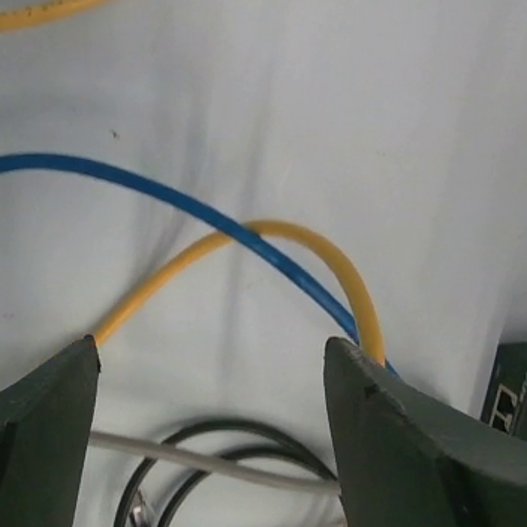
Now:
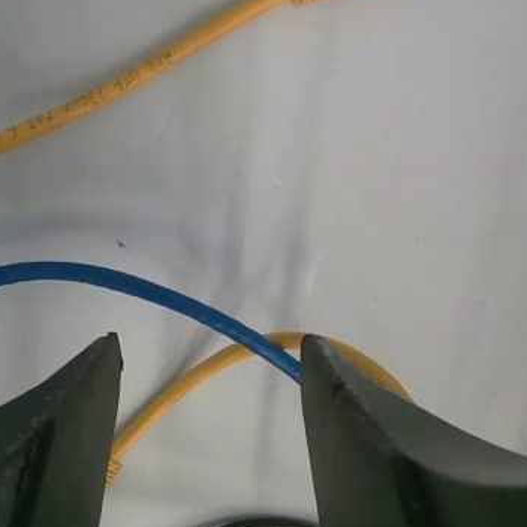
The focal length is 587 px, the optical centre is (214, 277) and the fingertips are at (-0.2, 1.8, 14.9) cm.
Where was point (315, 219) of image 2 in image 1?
[285, 124]
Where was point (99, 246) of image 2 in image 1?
[93, 134]
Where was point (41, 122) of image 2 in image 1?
[52, 5]
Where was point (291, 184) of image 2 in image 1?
[266, 90]
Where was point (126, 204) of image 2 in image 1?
[120, 97]
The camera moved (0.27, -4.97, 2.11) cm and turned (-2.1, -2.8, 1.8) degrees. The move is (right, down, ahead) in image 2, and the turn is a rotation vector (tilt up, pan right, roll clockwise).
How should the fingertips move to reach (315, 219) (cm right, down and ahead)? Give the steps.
Same point in image 1: (285, 124)
Lens distortion: small
Without the rotation = (285, 124) rotated by (2.1, 2.8, -1.8) degrees = (310, 97)
Shift in y = 97 − 219 = -122 px
Pixels from centre = 97 − 277 = -180 px
Depth = (focal length × move down − pixels from centre × move ahead) ÷ shift = (587 × (-4.97) − (-180) × 2.11) ÷ (-122) = (-2917.39 − (-379.8)) ÷ (-122) = -2537.59 ÷ (-122) = 20.8 cm
Right of the camera = (x − centre x) × depth ÷ focal length = (315 − 214) × 20.8 ÷ 587 = 3.6 cm
Down from the camera = (y − centre y) × depth ÷ focal length = (219 − 277) × 20.8 ÷ 587 = -2.1 cm
Offset = (right, down, depth) − fingertips = (3.6, -2.1, 20.8) − (-0.2, 1.8, 14.9) = (3.8, -3.9, 5.9) cm
Would closing now pinch that exact spot? no
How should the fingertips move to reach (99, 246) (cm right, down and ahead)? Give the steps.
Same point in image 1: (93, 134)
Lens distortion: small
Without the rotation = (93, 134) rotated by (2.1, 2.8, -1.8) degrees = (117, 116)
Shift in y = 116 − 246 = -130 px
Pixels from centre = 116 − 277 = -161 px
Depth = (focal length × move down − pixels from centre × move ahead) ÷ shift = (587 × (-4.97) − (-161) × 2.11) ÷ (-130) = (-2917.39 − (-339.71)) ÷ (-130) = -2577.68 ÷ (-130) = 19.8 cm
Right of the camera = (x − centre x) × depth ÷ focal length = (99 − 214) × 19.8 ÷ 587 = -3.9 cm
Down from the camera = (y − centre y) × depth ÷ focal length = (246 − 277) × 19.8 ÷ 587 = -1.0 cm
Offset = (right, down, depth) − fingertips = (-3.9, -1.0, 19.8) − (-0.2, 1.8, 14.9) = (-3.7, -2.8, 4.9) cm
Would closing now pinch that exact spot? no
